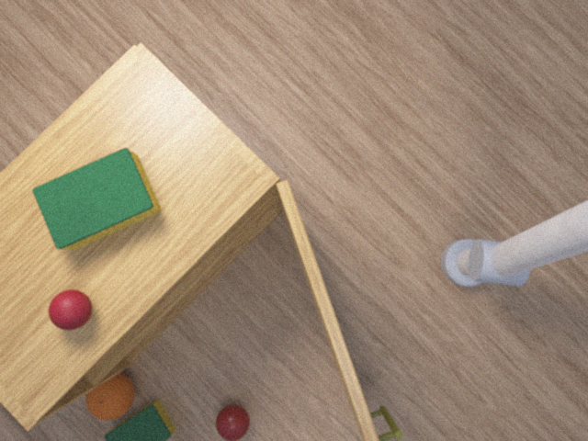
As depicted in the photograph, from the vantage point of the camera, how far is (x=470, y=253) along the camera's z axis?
0.74 m

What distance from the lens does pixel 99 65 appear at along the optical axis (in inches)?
35.55

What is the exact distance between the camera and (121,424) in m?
0.81

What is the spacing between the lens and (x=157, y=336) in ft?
2.80

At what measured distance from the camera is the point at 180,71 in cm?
90.2

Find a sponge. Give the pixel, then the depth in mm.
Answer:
[144, 425], 811 mm

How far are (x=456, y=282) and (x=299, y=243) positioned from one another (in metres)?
0.40

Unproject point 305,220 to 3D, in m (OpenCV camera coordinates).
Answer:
(0.020, 0.001, 0.879)

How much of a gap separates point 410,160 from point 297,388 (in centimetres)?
44.6

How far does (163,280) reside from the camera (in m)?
0.55

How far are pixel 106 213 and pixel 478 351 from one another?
660 mm

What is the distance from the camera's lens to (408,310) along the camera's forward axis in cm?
86.5

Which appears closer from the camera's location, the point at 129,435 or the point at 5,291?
the point at 5,291

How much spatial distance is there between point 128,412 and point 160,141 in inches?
20.67

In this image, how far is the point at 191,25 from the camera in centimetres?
90.9

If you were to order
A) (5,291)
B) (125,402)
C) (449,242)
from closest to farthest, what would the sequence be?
(5,291), (125,402), (449,242)

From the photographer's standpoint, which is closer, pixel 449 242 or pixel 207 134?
pixel 207 134

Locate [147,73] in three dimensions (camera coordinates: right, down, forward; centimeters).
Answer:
(-16.8, -16.9, 57.0)
